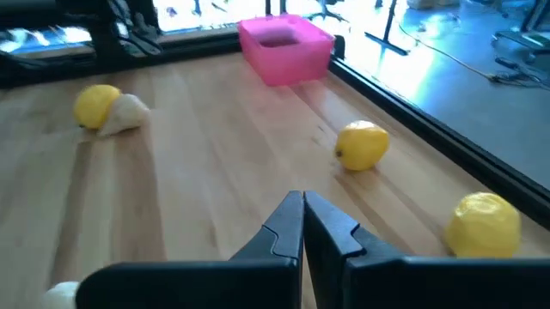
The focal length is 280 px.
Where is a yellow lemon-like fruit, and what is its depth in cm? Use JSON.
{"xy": [362, 146], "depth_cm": 28.4}
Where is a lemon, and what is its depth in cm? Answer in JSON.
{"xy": [96, 98], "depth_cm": 35.4}
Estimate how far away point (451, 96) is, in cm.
226.0
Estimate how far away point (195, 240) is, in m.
0.243
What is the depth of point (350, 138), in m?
0.288
